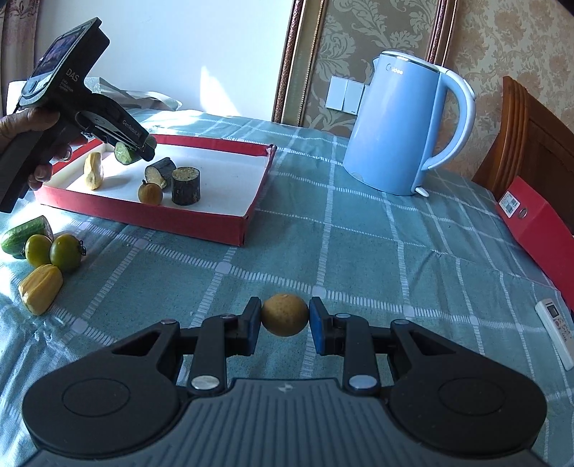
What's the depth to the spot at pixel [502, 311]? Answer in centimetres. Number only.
24.3
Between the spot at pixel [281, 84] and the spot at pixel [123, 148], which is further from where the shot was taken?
spot at pixel [281, 84]
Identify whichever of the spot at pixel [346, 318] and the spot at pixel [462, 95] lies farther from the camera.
spot at pixel [462, 95]
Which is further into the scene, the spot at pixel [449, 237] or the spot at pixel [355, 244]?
spot at pixel [449, 237]
